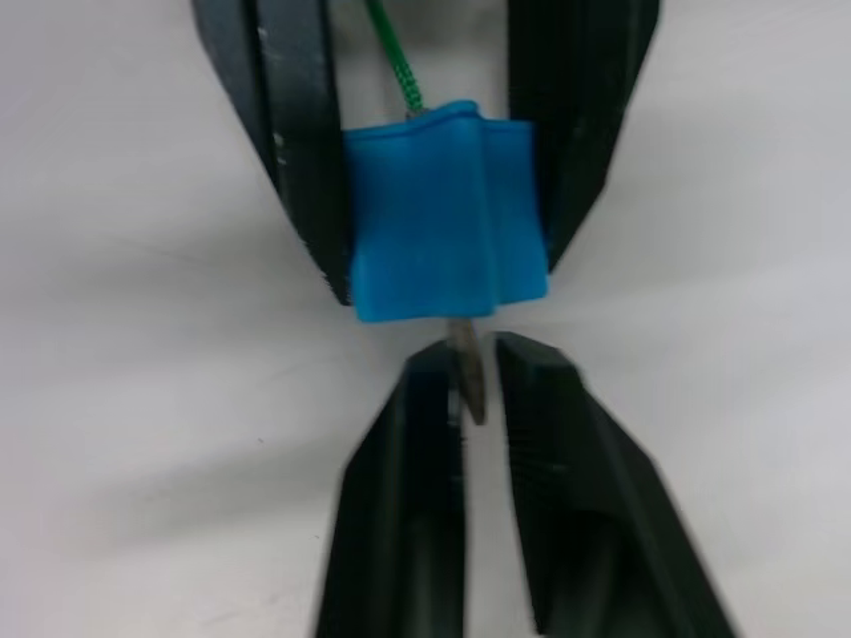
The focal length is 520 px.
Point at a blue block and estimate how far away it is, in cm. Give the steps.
Position in the image: (444, 192)
Opposite edges: (441, 107), (451, 315)
Size in the image = sqrt((451 - 441)^2 + (315 - 107)^2) = 208 px
Real size: about 3.0 cm
Distance from the camera = focal length * real size / size in the image = 520 * 3.0 / 208 = 7.5 cm
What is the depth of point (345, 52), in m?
0.093
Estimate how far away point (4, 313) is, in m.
0.084
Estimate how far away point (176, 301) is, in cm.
9.0
